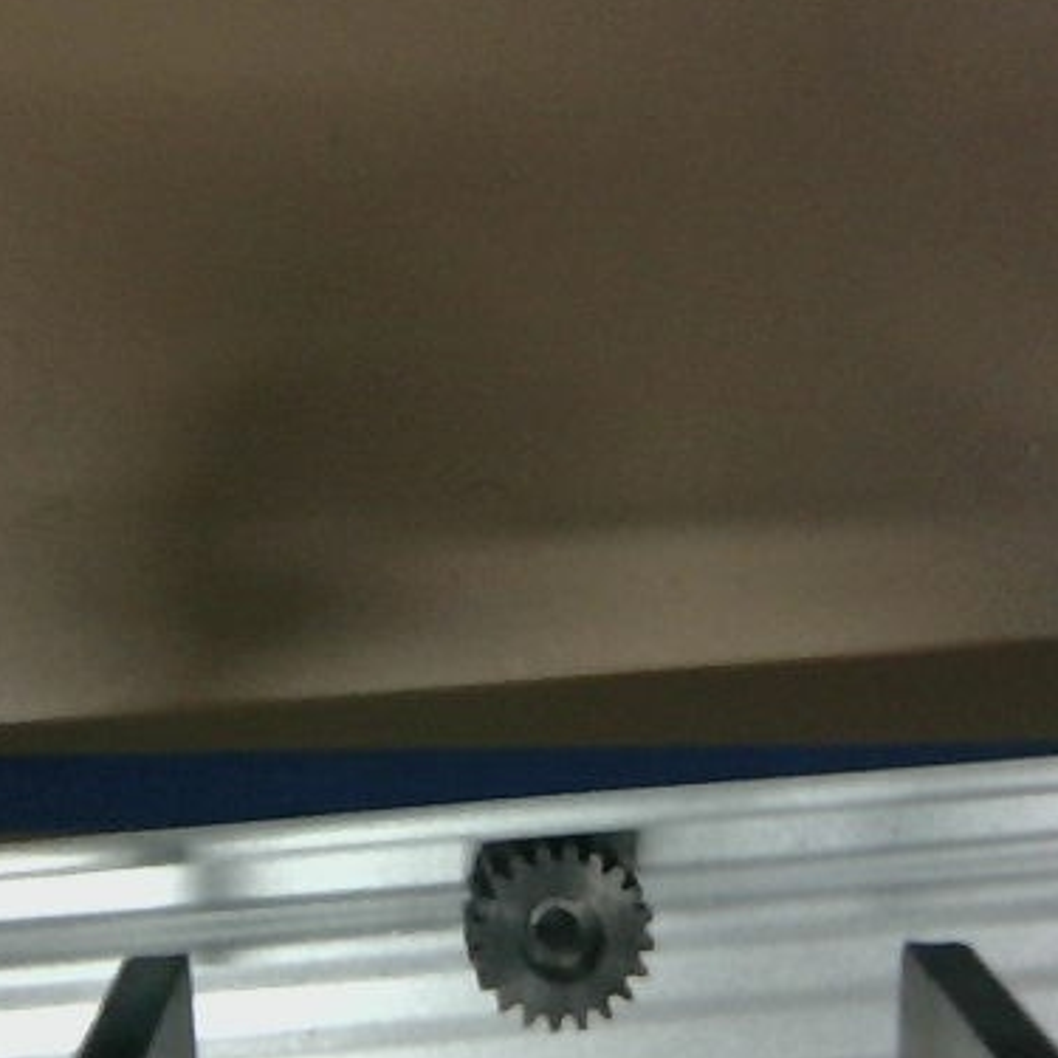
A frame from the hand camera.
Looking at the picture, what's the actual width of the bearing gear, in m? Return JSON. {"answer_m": 0.020}
